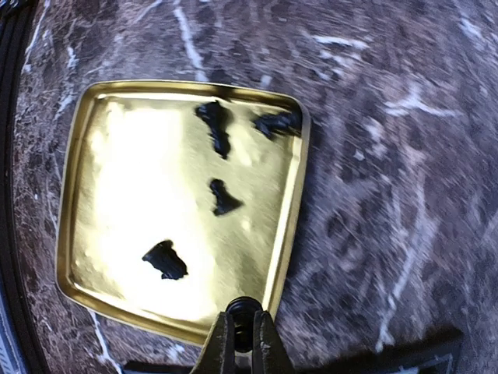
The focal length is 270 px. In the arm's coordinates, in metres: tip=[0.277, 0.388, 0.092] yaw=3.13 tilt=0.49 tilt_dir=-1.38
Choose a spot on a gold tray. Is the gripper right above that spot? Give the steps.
Gold tray: pixel (142, 163)
Where the gripper would land: (255, 270)
Error right in the image ≈ -0.080 m
Error up in the image ≈ 0.073 m
Image right, in the arm's axes = (cos(yaw), sin(yaw)) = (cos(3.13), sin(3.13)) = (-1.000, 0.012)
Image up, in the arm's axes = (-sin(yaw), cos(yaw)) = (-0.012, -1.000)
Move = error right × image right + error up × image up = -0.080 × (-1.000, 0.012) + 0.073 × (-0.012, -1.000) = (0.079, -0.074) m
Target = tip + move = (0.277, 0.388) + (0.079, -0.074) = (0.356, 0.314) m
Distance to move = √(0.079² + (-0.074)²) = 0.108 m
Lined up (within 0.02 m)? 0.108 ≥ 0.02, so no
